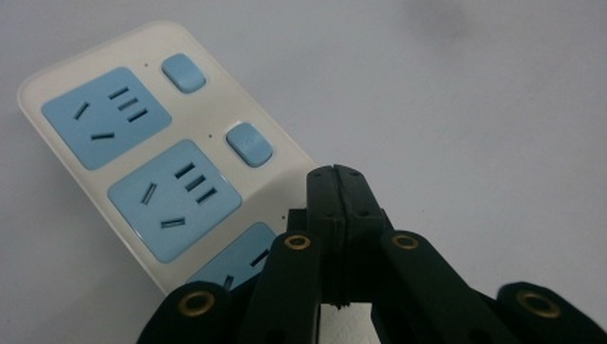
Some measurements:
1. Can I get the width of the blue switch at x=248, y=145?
0.5 inches.
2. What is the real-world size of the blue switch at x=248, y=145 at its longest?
0.7 inches.
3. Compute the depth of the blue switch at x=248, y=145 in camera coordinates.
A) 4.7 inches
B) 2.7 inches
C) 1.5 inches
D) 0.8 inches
A)
